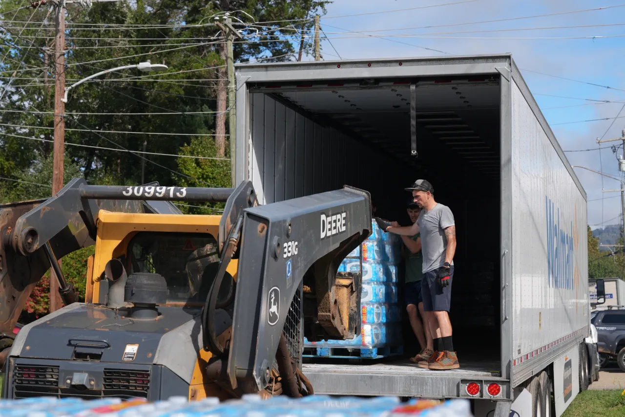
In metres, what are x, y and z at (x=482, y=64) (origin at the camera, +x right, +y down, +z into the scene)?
(1.48, -1.25, 6.80)

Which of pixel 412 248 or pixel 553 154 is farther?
pixel 553 154

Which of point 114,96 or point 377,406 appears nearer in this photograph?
point 377,406

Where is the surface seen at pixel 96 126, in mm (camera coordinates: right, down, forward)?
(-12256, -4664, 44438)

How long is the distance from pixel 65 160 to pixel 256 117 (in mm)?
33022

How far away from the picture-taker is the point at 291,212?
4.92 m

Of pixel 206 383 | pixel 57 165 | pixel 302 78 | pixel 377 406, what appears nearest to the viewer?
pixel 377 406

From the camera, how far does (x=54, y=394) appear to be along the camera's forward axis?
468cm

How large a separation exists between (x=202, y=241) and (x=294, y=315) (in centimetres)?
96

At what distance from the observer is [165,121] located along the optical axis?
41.2 meters

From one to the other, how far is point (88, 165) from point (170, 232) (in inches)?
1619

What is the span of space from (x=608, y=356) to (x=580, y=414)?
39.7 feet

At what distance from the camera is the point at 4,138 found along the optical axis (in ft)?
141

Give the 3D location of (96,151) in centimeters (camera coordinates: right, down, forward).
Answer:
(-1234, -324, 4466)

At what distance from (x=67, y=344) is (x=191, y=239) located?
1568 mm

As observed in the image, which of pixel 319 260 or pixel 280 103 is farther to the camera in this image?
pixel 280 103

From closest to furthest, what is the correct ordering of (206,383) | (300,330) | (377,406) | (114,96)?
(377,406) → (206,383) → (300,330) → (114,96)

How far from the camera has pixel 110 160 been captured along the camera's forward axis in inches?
1788

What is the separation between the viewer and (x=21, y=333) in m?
4.92

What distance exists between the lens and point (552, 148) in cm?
1005

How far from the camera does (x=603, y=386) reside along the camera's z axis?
17422 mm

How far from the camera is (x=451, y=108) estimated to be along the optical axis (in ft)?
32.1

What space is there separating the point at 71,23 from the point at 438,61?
36807mm
